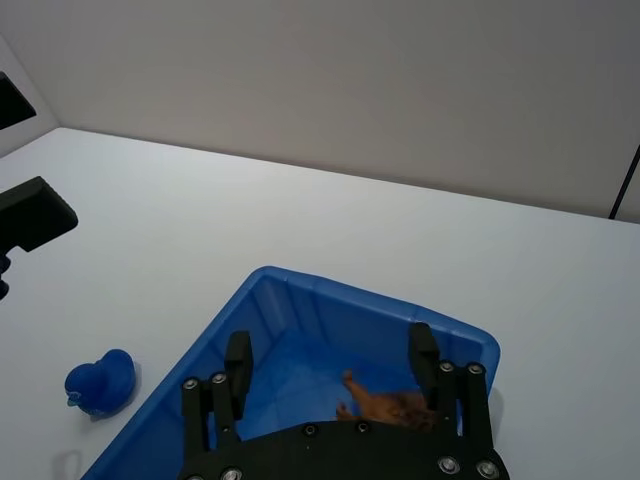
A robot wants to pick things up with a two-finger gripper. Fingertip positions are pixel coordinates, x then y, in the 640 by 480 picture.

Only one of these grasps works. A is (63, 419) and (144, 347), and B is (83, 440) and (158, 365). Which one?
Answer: A

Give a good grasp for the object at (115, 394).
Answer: [[69, 420], [144, 352]]

